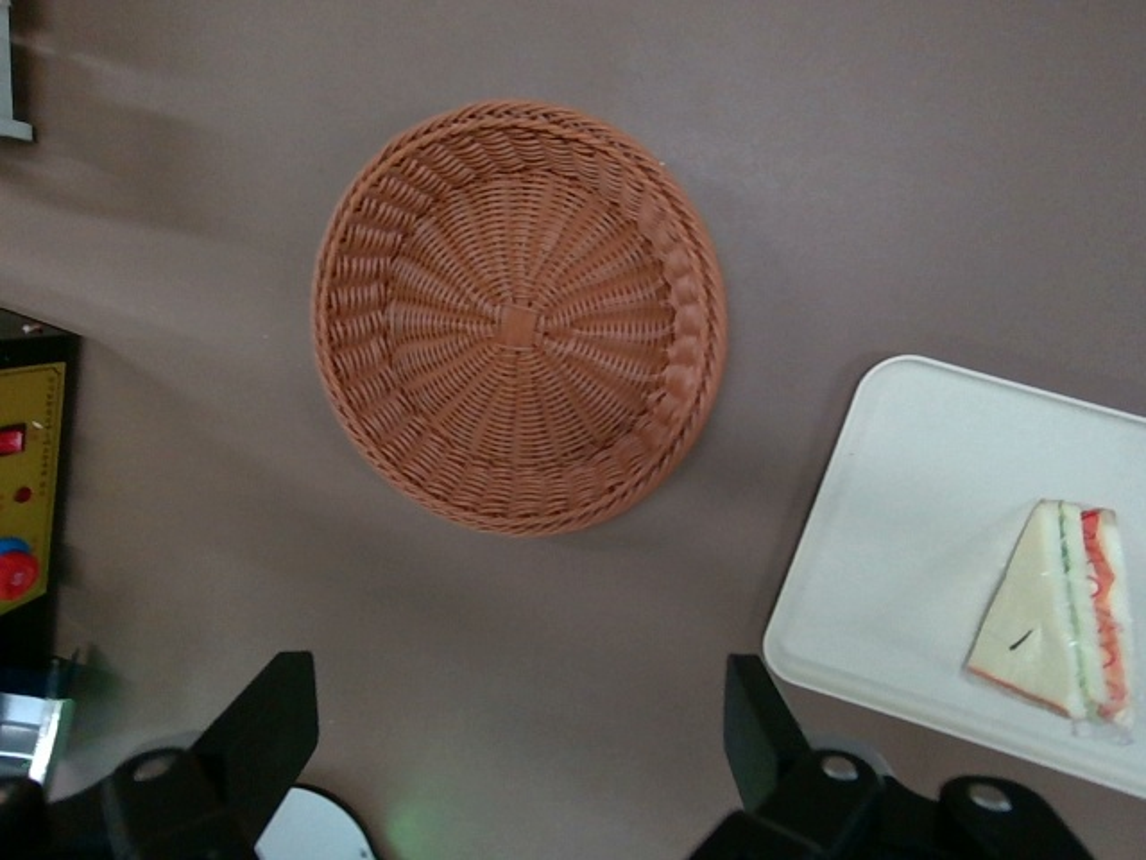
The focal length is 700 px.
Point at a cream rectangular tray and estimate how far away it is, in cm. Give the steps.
Position in the image: (944, 457)
Opposite edges: (949, 734), (1059, 397)
Apparent span = √((1059 - 949)² + (734 - 397)²) = 354 px
Actual span ≈ 26.7 cm
Distance = focal length · actual span / apparent span = 700 · 26.7 / 354 = 52.8 cm
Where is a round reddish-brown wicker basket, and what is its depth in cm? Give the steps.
Position in the image: (520, 291)
Opposite edges: (520, 103), (520, 534)
Apparent span = 534 - 103 = 431 px
Actual span ≈ 29.1 cm
Distance = focal length · actual span / apparent span = 700 · 29.1 / 431 = 47.3 cm
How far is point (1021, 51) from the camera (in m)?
0.43
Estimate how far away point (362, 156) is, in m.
0.52
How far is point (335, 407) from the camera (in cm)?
51.5
